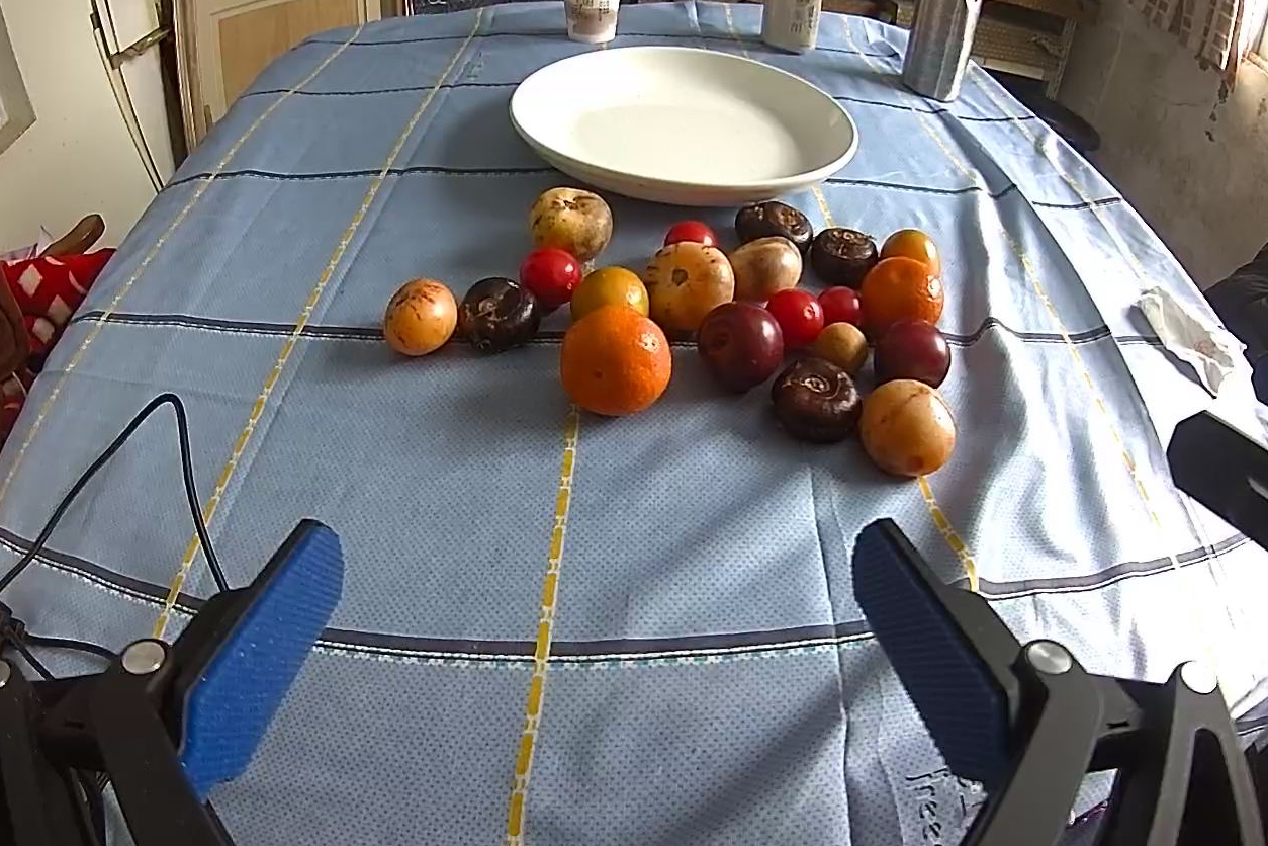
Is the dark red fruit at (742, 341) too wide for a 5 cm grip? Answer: Nope.
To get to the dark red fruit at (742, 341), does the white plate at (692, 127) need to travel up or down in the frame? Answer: down
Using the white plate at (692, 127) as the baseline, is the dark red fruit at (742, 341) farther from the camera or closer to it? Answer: closer
